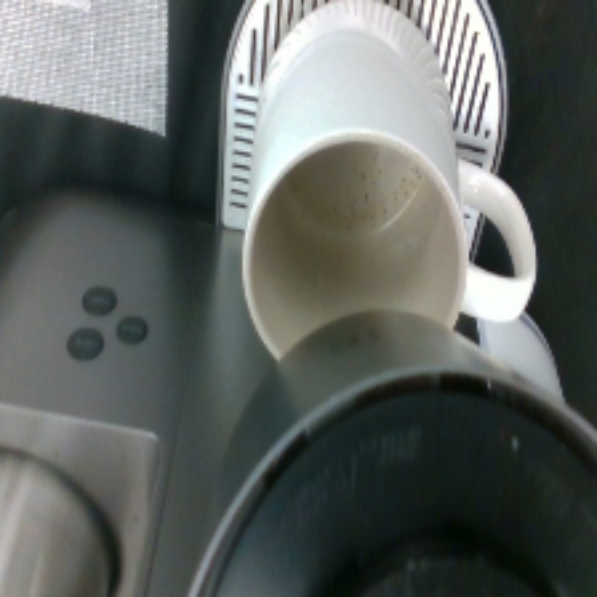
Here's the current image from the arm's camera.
* **camera-to-point (481, 51) distance (inches):** 12.8
* **Distance (point (481, 51), point (57, 43)) (inches):** 8.9
* **deeper of point (46, 483) and point (113, 65):** point (113, 65)
* **point (145, 233) distance from viewpoint (inches):** 14.5
* **distance between point (145, 233) and point (113, 65) (inches):** 2.5
